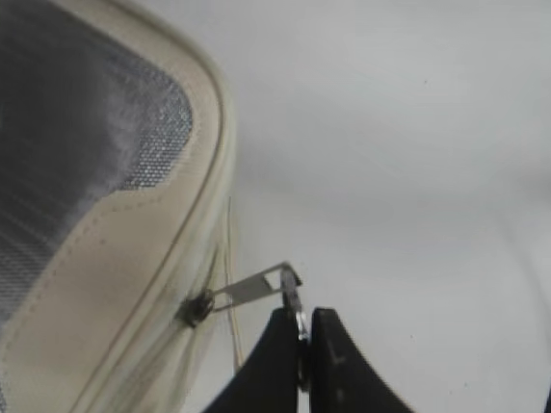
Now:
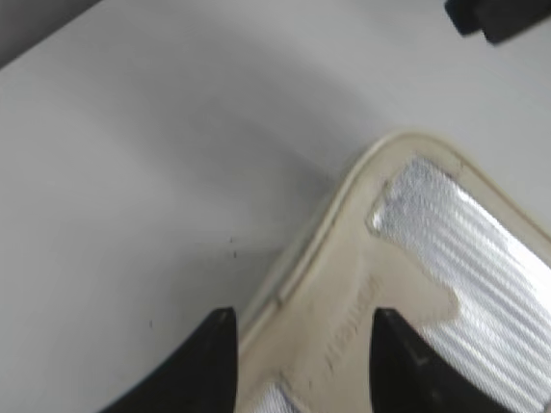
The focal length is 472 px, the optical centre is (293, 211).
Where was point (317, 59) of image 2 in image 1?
out of view
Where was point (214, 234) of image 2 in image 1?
out of view
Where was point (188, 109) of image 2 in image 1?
out of view
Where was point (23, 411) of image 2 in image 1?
out of view
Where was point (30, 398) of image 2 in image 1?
out of view
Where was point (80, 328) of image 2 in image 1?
out of view
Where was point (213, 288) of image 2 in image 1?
out of view
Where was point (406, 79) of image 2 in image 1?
out of view
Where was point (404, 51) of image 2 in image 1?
out of view
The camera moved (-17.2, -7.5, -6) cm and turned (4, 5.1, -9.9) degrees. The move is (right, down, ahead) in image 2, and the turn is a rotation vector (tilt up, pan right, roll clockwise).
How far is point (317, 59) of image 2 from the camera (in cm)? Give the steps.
Same point in image 1: out of view, so can't triangulate
Estimated depth ≈ 43.1 cm
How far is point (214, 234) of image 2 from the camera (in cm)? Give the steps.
Same point in image 1: out of view, so can't triangulate
Estimated depth ≈ 34.2 cm
